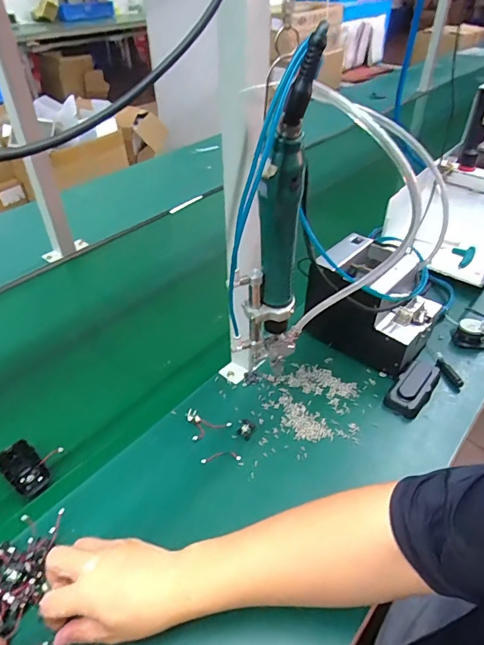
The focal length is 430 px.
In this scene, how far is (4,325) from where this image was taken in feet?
3.095

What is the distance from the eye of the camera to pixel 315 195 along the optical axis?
52.11 inches

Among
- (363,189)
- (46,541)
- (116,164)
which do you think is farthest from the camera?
(116,164)

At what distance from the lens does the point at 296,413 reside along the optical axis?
63.1 cm

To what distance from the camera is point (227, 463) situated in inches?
22.38

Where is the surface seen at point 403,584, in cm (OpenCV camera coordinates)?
(14.1, 22.9, 37.7)

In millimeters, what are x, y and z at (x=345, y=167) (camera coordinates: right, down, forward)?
(266, -399, 1109)

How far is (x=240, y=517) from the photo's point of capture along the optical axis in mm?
521

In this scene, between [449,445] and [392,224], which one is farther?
[392,224]

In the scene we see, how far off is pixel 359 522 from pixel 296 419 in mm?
231

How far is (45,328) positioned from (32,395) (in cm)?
16.5

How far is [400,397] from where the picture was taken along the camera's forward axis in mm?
623

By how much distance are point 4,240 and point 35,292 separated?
0.351m

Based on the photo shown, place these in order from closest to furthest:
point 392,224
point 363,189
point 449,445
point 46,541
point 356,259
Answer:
point 46,541 < point 449,445 < point 356,259 < point 392,224 < point 363,189

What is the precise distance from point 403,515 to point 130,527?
0.314 metres

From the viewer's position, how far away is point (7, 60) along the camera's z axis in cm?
67.8

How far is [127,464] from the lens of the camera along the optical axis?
0.560m

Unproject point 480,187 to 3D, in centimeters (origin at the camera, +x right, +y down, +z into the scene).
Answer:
(50.7, -28.6, 91.6)

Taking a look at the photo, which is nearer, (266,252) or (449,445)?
(266,252)

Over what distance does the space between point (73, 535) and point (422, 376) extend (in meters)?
0.519

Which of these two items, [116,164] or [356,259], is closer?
[356,259]

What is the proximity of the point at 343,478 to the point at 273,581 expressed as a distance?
191mm

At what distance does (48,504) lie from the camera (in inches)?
20.50
